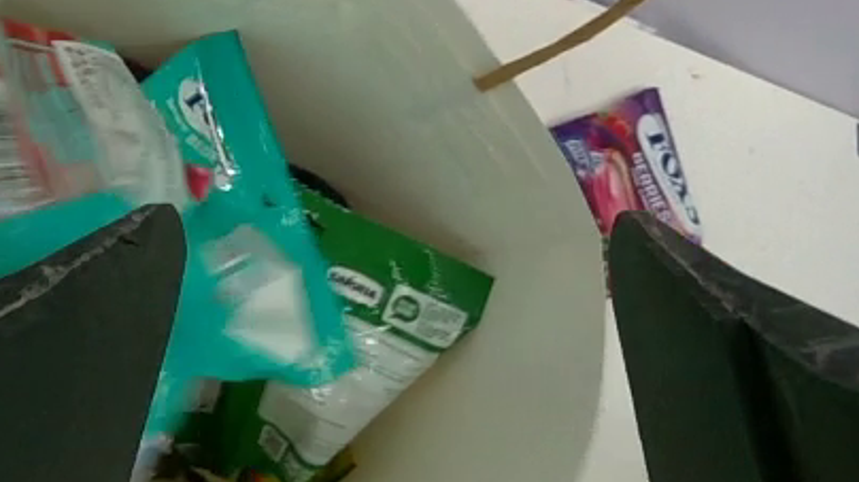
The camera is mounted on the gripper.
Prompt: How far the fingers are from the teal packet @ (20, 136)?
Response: ~0.110 m

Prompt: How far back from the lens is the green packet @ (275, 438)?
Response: ~0.316 m

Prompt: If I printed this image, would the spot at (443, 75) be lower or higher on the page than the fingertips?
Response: higher

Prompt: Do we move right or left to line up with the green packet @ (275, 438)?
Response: left

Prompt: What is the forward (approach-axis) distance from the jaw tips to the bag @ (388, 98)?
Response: ~0.117 m

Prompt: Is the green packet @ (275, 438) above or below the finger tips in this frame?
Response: below

